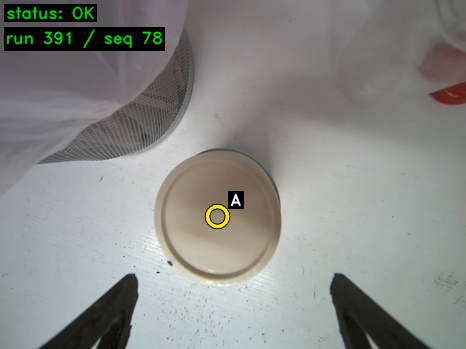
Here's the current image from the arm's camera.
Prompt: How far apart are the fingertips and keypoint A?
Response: Approx. 38 millimeters

